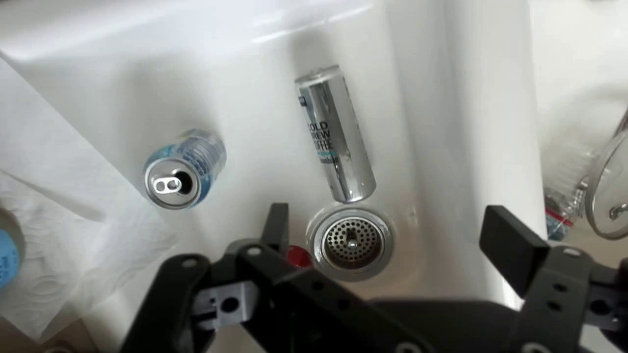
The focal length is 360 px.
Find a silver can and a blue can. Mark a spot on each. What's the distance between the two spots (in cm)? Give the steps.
Silver can: at (338, 137), depth ≈ 40.6 cm
Blue can: at (184, 168), depth ≈ 34.4 cm
Difference in the image plane ≈ 15.5 cm
Depth difference = 40.6 − 34.4 = 6.2 cm
Total distance = √(difference in the image plane² + depth difference²) = √(15.5² + 6.2²) = 16.7 cm
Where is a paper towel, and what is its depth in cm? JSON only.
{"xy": [59, 196], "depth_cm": 27.3}
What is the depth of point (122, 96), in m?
0.380
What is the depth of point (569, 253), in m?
0.114
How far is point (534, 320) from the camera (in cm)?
7.8
